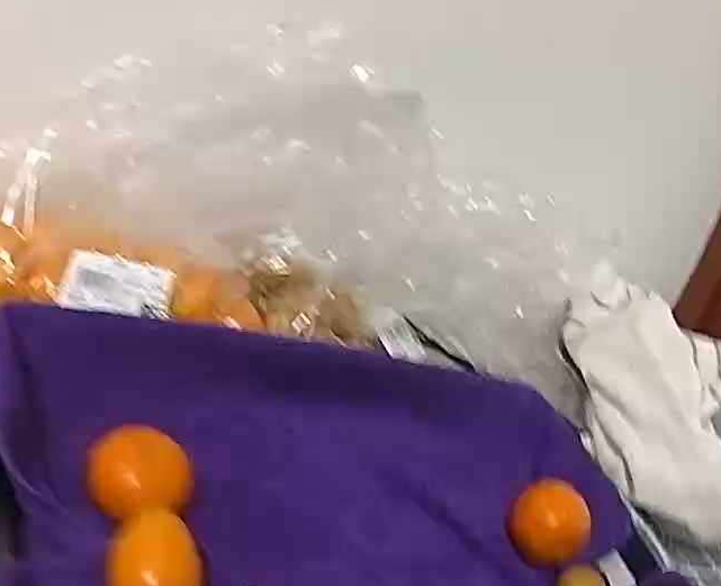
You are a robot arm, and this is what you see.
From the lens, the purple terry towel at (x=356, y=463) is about 13 in away.
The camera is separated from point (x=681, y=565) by 16 in.
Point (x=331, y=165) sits 18 in from the camera.
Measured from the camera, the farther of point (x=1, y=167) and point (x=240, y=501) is point (x=1, y=167).
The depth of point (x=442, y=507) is 13 in.
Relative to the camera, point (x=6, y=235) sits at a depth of 14 in.
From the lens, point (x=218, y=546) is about 10 in away.
